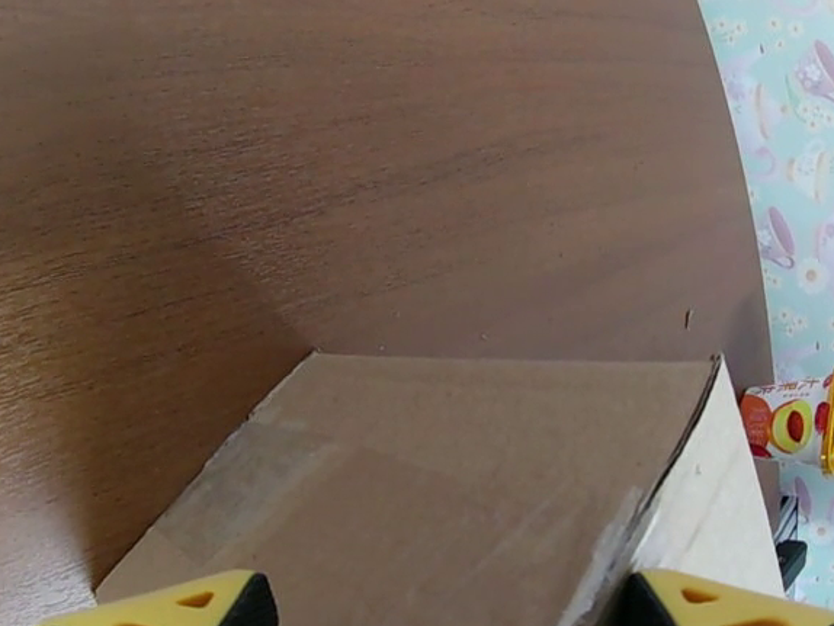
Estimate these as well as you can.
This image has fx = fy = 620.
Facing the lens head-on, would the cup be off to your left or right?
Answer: Left
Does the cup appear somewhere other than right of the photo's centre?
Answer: No
